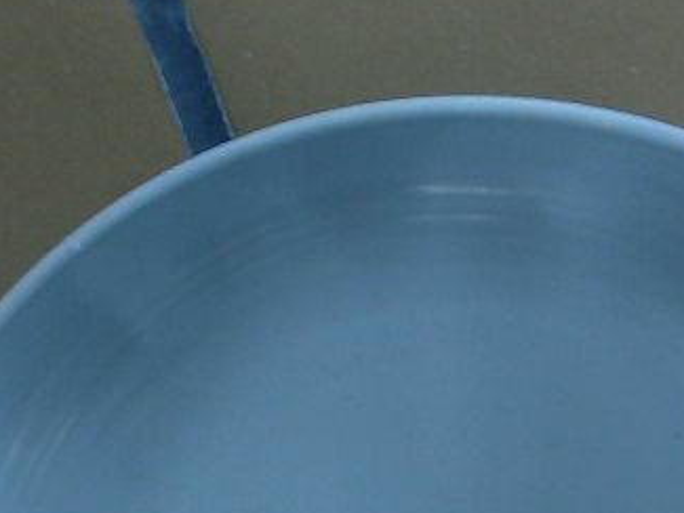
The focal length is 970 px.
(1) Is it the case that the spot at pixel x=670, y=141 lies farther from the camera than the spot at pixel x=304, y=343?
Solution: no
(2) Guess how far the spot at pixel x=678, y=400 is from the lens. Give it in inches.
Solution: 6.2
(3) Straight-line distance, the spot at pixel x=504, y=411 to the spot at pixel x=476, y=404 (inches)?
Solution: 0.2
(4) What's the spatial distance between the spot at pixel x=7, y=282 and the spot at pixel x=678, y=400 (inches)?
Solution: 5.0
